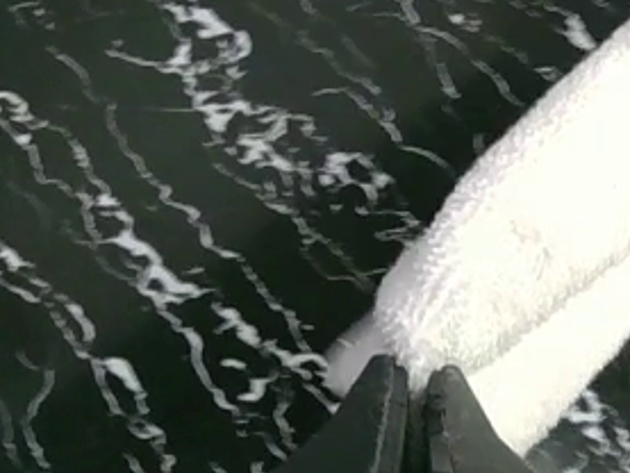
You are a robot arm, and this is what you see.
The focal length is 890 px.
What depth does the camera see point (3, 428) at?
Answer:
Point (3, 428) sits about 52.5 cm away.
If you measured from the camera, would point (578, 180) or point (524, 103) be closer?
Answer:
The nearer one is point (578, 180).
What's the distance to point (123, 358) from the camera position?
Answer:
53.5 cm or so.
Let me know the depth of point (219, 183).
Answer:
Estimated at 57.0 cm.
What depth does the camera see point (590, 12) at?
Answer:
60.1 cm, roughly.
